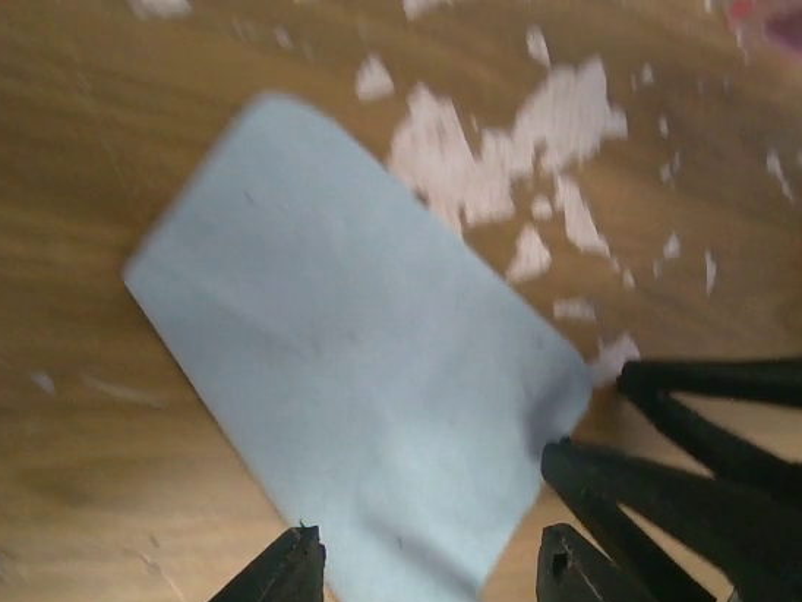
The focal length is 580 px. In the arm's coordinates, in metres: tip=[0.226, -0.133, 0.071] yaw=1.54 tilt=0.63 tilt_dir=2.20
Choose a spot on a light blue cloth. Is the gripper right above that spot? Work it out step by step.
Light blue cloth: at (391, 391)
Spot straight below the gripper: (310, 473)
Error right in the picture ≈ 0.023 m
Error up in the picture ≈ 0.020 m
Picture right, in the arm's axes = (cos(yaw), sin(yaw)) = (cos(1.54), sin(1.54)) = (0.031, 1.000)
Picture up, in the arm's axes = (-sin(yaw), cos(yaw)) = (-1.000, 0.031)
Move = error right * picture right + error up * picture up = 0.023 * (0.031, 1.000) + 0.020 * (-1.000, 0.031) = (-0.019, 0.024) m
Target = tip + move = (0.226, -0.133) + (-0.019, 0.024) = (0.207, -0.109) m
Distance to move = sqrt((-0.019)^2 + 0.024^2) = 0.031 m
Lined up (within 0.02 m)? 0.031 >= 0.02, so no
